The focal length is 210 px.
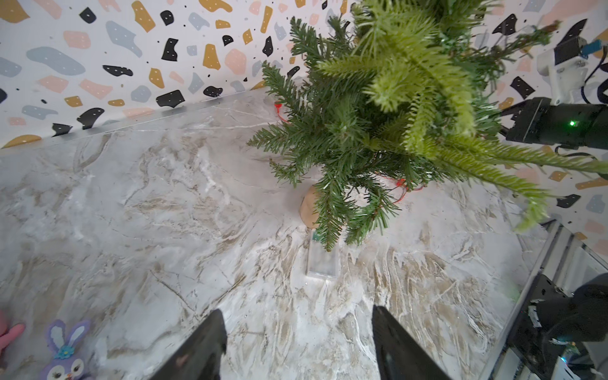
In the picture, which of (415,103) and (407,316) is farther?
(407,316)

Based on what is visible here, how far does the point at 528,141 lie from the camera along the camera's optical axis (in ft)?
1.163

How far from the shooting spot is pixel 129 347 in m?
0.269

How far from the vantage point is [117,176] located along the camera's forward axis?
37.4 centimetres

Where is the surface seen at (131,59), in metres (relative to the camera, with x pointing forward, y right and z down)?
(0.392, -0.309, -0.237)

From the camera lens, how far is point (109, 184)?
14.36 inches

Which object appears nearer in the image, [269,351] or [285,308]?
[269,351]

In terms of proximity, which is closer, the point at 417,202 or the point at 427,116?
the point at 427,116

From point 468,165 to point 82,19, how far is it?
0.531 metres

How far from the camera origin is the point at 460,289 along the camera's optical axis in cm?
41.5

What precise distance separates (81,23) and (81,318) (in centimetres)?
40.0

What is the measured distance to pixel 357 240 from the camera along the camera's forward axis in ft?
0.823

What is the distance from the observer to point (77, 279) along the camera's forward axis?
0.957 feet

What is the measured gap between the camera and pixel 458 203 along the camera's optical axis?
53.3cm

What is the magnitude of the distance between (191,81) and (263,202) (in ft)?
1.041

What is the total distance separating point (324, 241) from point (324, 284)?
125 mm

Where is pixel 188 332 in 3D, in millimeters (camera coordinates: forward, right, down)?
(290, -151, 170)
